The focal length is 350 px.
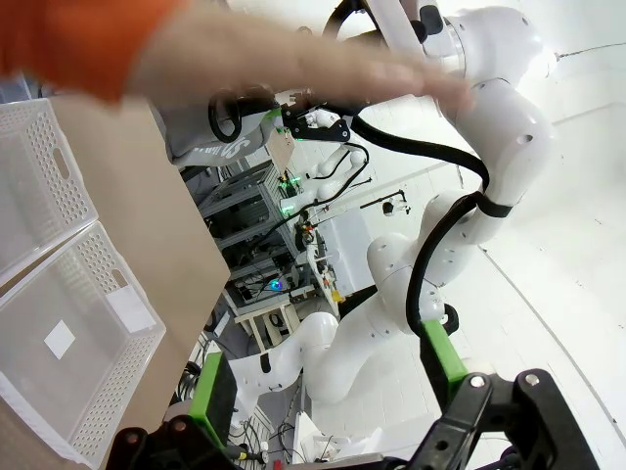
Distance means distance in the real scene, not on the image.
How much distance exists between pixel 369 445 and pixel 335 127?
1.153 m

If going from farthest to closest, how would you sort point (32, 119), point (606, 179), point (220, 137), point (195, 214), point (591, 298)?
1. point (606, 179)
2. point (591, 298)
3. point (195, 214)
4. point (32, 119)
5. point (220, 137)

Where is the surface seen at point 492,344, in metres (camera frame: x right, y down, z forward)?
(1.572, 0.916, 2.793)

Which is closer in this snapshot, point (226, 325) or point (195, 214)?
point (195, 214)

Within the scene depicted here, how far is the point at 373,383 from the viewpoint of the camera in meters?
3.099

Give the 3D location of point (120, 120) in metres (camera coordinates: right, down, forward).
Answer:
(-0.453, -0.279, 0.712)

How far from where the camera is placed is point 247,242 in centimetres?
277.5

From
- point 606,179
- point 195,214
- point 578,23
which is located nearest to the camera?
point 195,214

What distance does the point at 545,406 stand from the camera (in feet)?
0.251

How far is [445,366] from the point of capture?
10.4 cm

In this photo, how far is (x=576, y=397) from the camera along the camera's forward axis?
6.189 feet

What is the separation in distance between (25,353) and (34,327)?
1.67 inches

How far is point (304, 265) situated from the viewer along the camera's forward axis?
277.2 centimetres

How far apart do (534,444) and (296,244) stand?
8.491 ft

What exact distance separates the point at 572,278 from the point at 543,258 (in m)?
0.522

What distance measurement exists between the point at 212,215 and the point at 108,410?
235.9 cm

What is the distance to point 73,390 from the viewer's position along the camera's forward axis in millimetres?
382

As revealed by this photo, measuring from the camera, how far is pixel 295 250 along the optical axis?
102.04 inches

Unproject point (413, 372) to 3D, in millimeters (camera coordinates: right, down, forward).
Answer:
(890, 1194, 2992)

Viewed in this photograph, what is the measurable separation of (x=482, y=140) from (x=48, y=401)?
613 mm

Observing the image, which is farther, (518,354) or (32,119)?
(518,354)

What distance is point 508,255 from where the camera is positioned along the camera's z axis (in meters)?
3.738

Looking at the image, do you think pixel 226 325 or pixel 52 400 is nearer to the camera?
pixel 52 400
